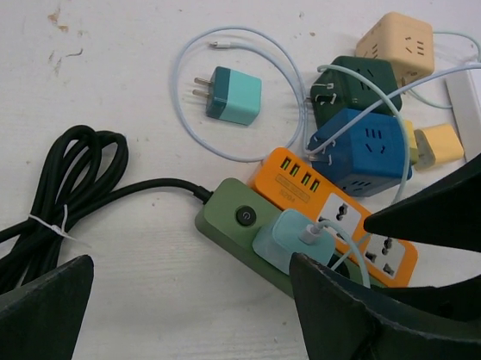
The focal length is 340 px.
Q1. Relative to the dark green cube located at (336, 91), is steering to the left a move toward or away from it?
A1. away from

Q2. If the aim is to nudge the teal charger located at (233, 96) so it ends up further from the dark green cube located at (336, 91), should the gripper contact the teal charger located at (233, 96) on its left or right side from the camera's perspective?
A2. right

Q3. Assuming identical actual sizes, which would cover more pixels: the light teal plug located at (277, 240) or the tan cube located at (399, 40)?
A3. the light teal plug

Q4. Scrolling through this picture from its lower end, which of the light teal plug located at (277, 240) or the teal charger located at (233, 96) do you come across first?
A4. the light teal plug

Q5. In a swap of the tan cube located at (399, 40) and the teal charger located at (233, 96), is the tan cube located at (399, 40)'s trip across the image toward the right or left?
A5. left

